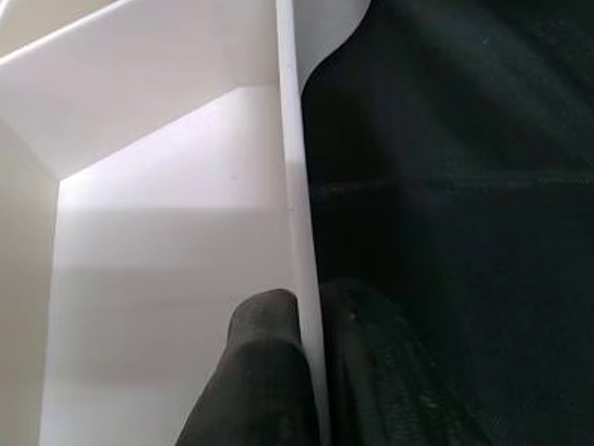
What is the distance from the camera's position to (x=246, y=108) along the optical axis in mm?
153

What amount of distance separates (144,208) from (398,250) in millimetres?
61

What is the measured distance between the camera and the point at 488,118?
5.75 inches

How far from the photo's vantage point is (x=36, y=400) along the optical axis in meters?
0.127

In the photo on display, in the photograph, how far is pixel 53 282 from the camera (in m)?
0.142

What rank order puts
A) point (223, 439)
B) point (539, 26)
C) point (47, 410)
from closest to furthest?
1. point (223, 439)
2. point (47, 410)
3. point (539, 26)

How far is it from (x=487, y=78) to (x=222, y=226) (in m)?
0.073

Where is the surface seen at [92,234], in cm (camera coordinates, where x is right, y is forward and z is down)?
(-5.0, 14.7, 0.3)

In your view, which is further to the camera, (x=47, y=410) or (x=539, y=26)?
(x=539, y=26)

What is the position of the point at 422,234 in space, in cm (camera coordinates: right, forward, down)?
(2.7, 13.3, 0.3)

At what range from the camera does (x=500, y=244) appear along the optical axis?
5.08 inches

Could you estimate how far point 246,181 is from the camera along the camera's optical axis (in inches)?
5.70

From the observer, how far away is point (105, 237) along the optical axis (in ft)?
0.480

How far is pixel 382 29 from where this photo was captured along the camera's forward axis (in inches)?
6.47

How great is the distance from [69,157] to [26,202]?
0.056 feet

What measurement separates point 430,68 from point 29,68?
94 millimetres

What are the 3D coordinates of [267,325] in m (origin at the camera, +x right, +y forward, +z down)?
(-0.004, 0.075, 0.013)

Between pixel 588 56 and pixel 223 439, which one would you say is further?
pixel 588 56

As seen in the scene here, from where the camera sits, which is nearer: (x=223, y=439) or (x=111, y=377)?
(x=223, y=439)

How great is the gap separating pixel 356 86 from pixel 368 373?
0.105 metres

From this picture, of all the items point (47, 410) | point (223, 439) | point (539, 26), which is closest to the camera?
point (223, 439)

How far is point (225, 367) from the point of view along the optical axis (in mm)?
70

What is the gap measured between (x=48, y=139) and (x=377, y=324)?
104 mm
